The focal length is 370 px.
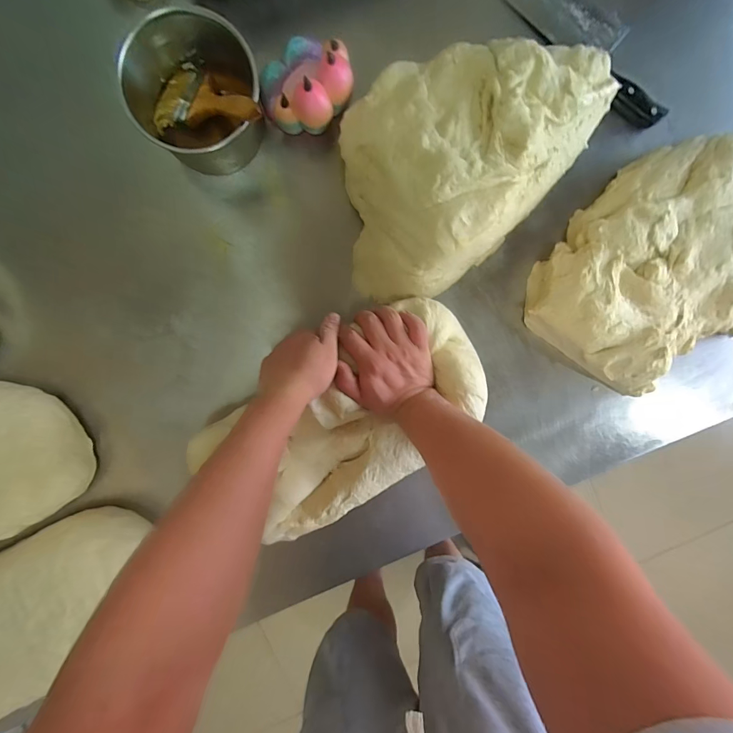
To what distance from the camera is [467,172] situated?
0.429m

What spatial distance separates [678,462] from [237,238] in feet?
6.643

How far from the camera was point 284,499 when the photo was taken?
19.20 inches

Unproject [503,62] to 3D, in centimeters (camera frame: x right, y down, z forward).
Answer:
(15.6, -34.6, 42.0)

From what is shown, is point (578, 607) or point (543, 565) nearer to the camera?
point (578, 607)

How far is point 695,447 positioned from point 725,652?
0.970 metres

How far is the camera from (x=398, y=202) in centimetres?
45.9

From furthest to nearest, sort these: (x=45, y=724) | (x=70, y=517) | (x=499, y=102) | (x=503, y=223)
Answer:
(x=70, y=517), (x=503, y=223), (x=499, y=102), (x=45, y=724)

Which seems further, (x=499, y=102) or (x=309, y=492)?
(x=309, y=492)

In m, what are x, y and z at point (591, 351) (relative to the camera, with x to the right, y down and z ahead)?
(0.315, -0.021, 0.515)

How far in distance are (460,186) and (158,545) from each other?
46.6cm

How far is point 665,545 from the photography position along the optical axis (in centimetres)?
175.4

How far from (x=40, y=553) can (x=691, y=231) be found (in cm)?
97.8

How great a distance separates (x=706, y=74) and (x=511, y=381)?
581 millimetres

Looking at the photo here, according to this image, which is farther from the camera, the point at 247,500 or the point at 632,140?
the point at 632,140

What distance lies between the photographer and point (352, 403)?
0.467 metres

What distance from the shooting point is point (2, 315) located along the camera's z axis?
566 mm

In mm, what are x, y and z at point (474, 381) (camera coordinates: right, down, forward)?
(140, 20, 479)

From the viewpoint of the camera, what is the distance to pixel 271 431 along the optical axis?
1.221 feet

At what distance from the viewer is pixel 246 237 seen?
21.75 inches

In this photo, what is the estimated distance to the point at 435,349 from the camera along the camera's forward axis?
19.03 inches

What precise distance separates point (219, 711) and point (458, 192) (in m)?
2.133

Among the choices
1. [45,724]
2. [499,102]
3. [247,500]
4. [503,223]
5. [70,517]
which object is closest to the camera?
[45,724]
